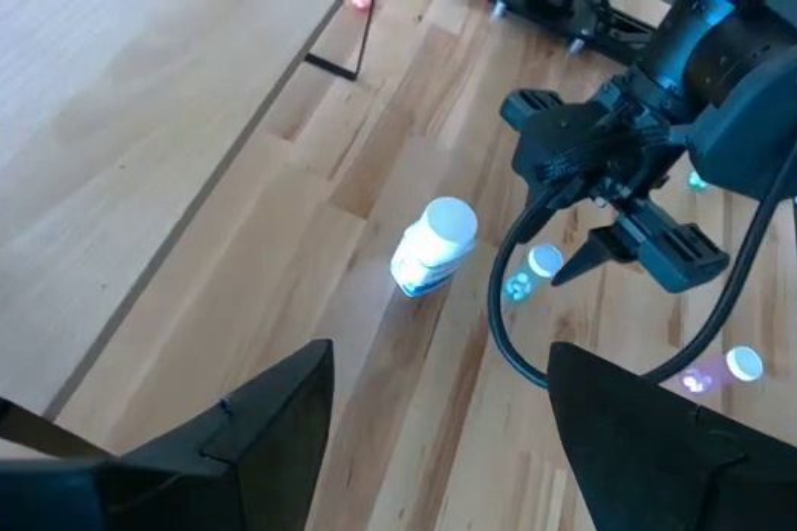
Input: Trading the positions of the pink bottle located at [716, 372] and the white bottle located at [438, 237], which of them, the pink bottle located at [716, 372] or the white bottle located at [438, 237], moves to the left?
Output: the pink bottle
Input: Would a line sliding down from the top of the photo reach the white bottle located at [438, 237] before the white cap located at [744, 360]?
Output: yes
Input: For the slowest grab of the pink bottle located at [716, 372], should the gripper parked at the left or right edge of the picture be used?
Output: left
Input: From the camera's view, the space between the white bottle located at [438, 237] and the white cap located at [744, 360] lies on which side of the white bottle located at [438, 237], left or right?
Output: right
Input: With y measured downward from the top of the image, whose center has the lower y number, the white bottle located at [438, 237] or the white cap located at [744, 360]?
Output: the white bottle
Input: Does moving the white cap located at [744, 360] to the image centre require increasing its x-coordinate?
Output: no
